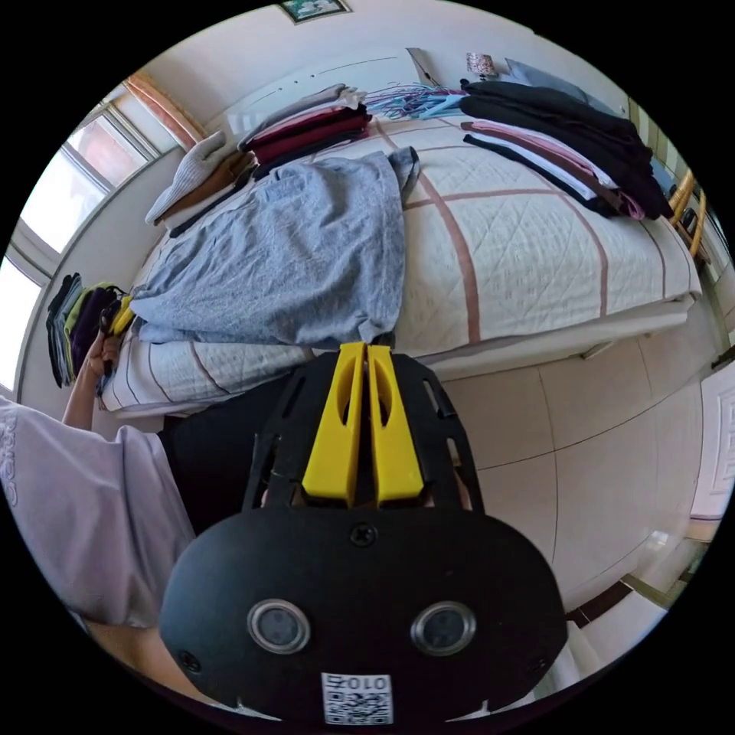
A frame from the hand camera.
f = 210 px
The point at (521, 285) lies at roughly 6.2 in from the camera.
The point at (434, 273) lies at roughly 6.8 in from the camera.
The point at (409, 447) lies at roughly 2.8 in from the camera.
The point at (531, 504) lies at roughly 18.3 in from the camera.
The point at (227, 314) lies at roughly 8.2 in from the camera.
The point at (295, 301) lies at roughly 7.6 in from the camera.
